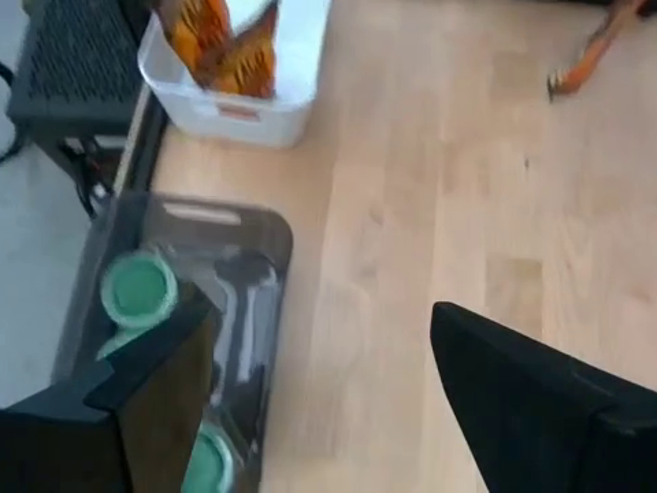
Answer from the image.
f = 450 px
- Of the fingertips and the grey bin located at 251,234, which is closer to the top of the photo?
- the grey bin located at 251,234
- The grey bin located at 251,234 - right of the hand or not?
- no
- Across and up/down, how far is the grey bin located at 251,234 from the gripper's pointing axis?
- left by 3.5cm; down by 4.9cm
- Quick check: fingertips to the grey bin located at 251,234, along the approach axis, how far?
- 22.8cm
